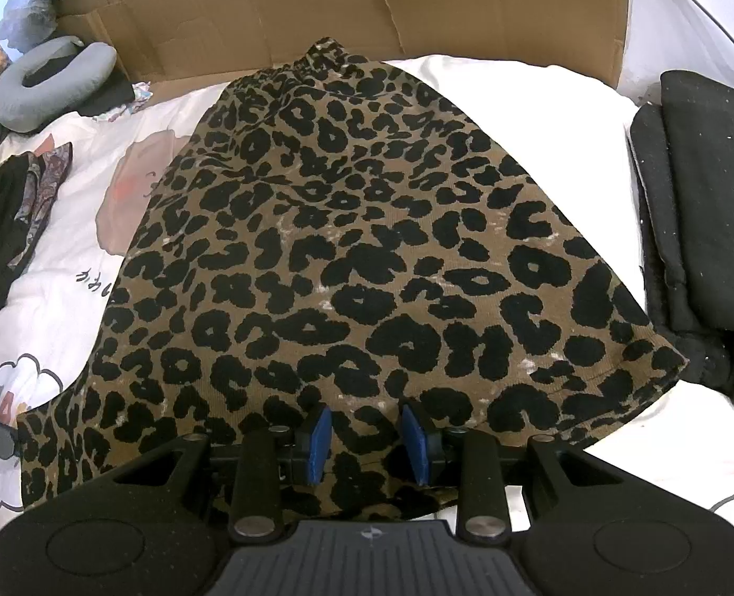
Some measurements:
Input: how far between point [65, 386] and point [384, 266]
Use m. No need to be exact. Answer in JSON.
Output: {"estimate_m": 0.26}
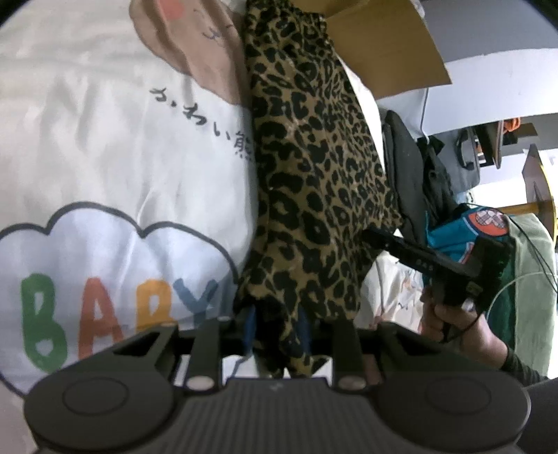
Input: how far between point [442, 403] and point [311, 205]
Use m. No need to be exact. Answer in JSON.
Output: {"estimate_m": 0.18}
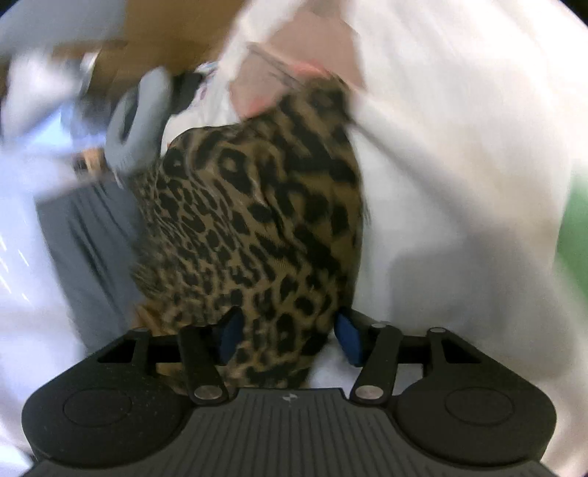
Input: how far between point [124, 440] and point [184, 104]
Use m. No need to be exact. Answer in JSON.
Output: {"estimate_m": 0.56}
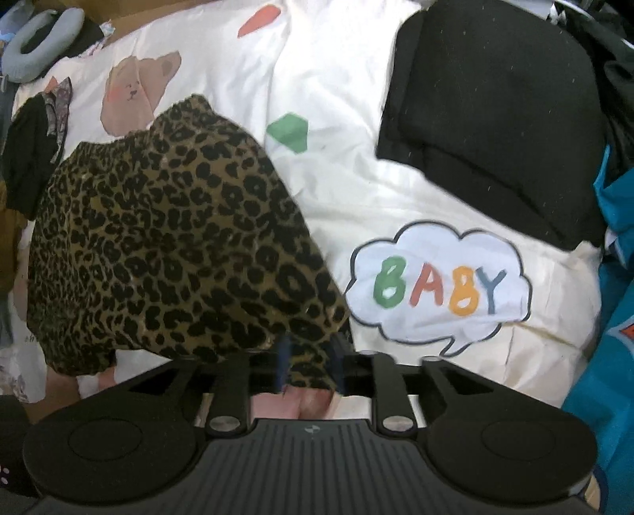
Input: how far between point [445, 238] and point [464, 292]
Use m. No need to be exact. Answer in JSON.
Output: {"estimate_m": 0.05}
